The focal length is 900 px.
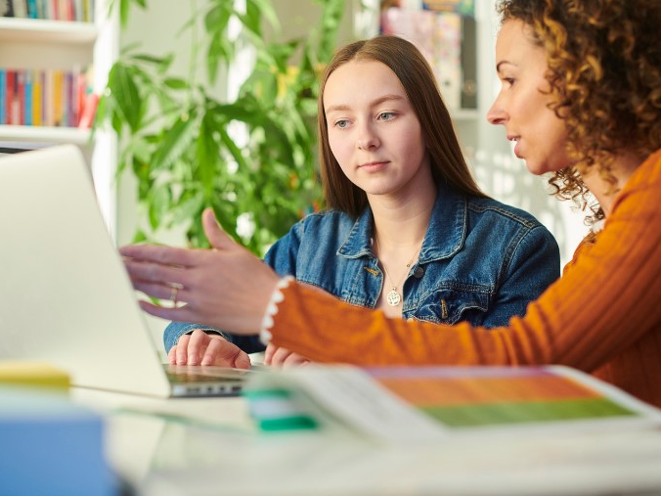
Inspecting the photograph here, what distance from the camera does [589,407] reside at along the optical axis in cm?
63

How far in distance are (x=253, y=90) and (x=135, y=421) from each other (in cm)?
251

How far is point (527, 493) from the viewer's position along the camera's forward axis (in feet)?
1.57

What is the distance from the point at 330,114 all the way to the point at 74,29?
204cm

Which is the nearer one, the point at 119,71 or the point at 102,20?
the point at 119,71

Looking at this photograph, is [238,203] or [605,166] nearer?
[605,166]

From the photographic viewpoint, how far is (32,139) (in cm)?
346

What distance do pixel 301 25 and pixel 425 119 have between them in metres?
2.16

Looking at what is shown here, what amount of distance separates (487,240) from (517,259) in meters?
0.07

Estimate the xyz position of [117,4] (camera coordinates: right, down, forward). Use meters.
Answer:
(-0.80, -0.91, 3.40)

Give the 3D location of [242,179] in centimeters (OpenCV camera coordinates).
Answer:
(-29, -23, 300)

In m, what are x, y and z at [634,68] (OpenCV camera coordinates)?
(0.36, -0.21, 1.07)

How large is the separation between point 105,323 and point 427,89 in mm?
946

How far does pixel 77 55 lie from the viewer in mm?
3704

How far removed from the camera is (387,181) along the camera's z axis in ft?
5.37

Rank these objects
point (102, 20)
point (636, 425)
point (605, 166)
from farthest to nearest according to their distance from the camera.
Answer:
1. point (102, 20)
2. point (605, 166)
3. point (636, 425)

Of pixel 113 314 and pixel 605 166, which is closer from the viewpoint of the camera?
pixel 113 314

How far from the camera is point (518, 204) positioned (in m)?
3.41

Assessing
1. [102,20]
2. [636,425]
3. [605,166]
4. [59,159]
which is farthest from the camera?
[102,20]

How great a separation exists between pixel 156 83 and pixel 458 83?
46.2 inches

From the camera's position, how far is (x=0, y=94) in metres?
3.45

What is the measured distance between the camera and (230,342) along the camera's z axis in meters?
1.48

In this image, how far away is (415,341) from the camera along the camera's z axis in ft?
2.88
